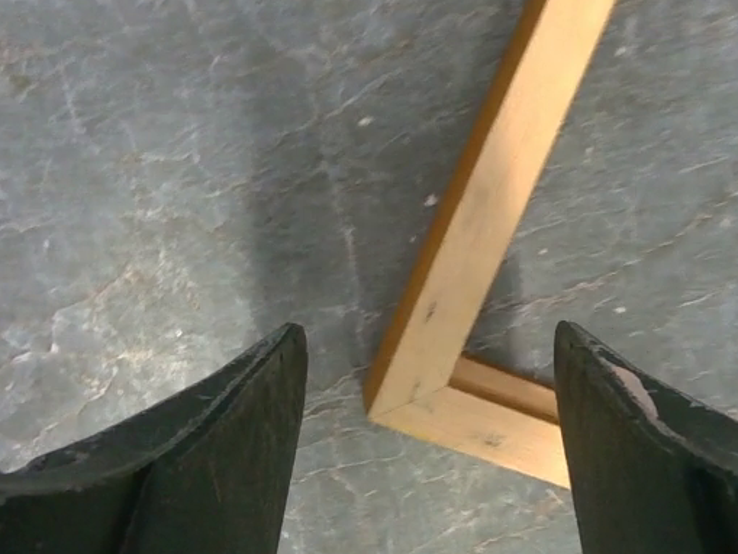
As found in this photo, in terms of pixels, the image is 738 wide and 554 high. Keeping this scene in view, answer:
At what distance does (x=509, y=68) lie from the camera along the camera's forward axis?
0.14 meters

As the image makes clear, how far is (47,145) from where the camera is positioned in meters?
0.15

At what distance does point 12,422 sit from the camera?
0.549ft

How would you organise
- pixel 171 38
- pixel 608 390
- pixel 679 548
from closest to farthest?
pixel 679 548 < pixel 608 390 < pixel 171 38

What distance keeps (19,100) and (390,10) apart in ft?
0.29

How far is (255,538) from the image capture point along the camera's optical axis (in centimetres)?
11.1

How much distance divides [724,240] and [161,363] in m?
0.16

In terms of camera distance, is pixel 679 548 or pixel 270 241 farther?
pixel 270 241

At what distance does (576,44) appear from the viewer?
136 millimetres

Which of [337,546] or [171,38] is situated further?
[337,546]

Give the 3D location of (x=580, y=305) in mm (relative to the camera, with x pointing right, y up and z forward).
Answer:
(59, -8, 171)

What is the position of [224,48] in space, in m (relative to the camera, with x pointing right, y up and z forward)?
(-0.034, 0.055, 0.152)

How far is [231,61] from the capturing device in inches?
6.02

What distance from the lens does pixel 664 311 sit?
0.566 ft

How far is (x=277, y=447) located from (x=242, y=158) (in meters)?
0.07

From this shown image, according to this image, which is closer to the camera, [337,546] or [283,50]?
[283,50]

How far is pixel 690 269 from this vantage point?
6.71 inches

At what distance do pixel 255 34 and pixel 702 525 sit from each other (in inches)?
5.41

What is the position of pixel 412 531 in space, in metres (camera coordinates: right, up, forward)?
(0.013, -0.073, 0.181)

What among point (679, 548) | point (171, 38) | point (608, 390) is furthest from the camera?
point (171, 38)

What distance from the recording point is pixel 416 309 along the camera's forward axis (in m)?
0.15

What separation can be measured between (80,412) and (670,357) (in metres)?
0.16

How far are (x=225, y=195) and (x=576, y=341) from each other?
0.299ft
